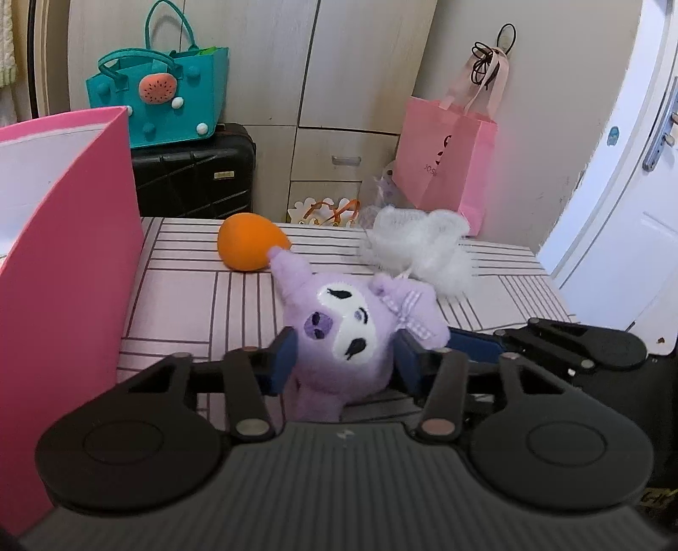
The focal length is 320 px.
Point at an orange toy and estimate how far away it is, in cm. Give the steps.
Pixel: (245, 237)
Endpoints: (222, 260), (272, 223)
Size in the image = sqrt((272 - 222)**2 + (260 - 223)**2) = 62 px
Physical size ~ 4.3 cm
Depth = focal length * physical size / size in the image = 320 * 4.3 / 62 = 22.2 cm
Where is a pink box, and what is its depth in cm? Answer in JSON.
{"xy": [71, 236], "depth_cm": 9.6}
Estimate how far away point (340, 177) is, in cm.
105.1
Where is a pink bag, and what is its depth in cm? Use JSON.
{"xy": [445, 148], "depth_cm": 66.5}
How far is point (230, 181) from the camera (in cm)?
69.9
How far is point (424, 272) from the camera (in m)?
0.207
